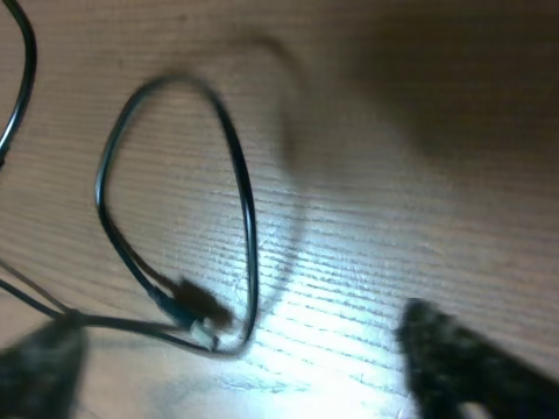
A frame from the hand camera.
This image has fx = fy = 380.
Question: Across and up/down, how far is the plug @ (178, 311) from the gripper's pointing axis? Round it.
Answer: Left: 1 in, down: 2 in.

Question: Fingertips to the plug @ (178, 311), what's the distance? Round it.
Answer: 4 in.

